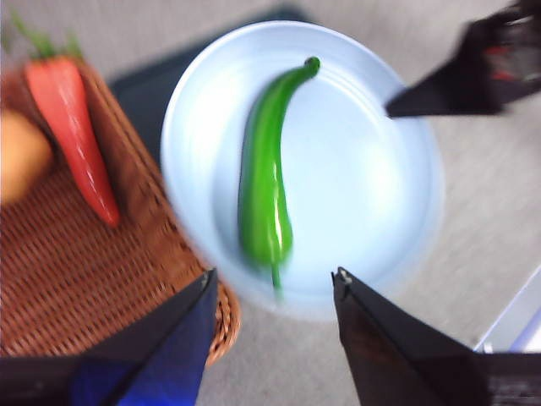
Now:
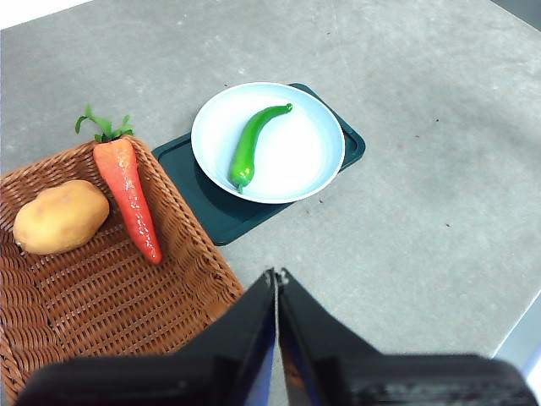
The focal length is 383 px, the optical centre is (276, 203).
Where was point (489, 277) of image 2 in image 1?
[492, 250]
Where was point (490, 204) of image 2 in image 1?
[501, 167]
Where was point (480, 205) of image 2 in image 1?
[490, 168]
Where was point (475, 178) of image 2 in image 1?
[487, 137]
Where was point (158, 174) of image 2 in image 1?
[114, 115]
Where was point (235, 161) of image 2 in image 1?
hidden
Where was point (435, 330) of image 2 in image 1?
[431, 308]
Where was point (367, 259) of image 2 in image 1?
hidden
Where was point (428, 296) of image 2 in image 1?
[426, 270]
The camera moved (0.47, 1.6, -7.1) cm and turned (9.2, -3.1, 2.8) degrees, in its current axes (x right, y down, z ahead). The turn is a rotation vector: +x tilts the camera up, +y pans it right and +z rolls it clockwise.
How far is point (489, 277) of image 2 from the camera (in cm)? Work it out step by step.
Same point in image 1: (492, 250)
Lens distortion: small
Without the rotation = (492, 250) rotated by (-9.2, 3.1, -2.8) degrees = (532, 305)
Parallax in x = 532 - 489 = 43 px
Pixels from centre = 532 - 276 = 256 px
Depth = (focal length * move right - pixels from centre * move ahead) / parallax = (383 * 0.47 - 256 * (-7.1)) / 43 = (180.01 - (-1817.6)) / 43 = 1997.61 / 43 = 46.5 cm
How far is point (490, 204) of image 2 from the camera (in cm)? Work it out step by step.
Same point in image 1: (501, 167)
Lens distortion: small
Without the rotation = (501, 167) rotated by (-9.2, 3.1, -2.8) degrees = (528, 217)
Parallax in x = 528 - 490 = 38 px
Pixels from centre = 528 - 276 = 252 px
Depth = (focal length * move right - pixels from centre * move ahead) / parallax = (383 * 0.47 - 252 * (-7.1)) / 38 = (180.01 - (-1789.2)) / 38 = 1969.21 / 38 = 51.8 cm
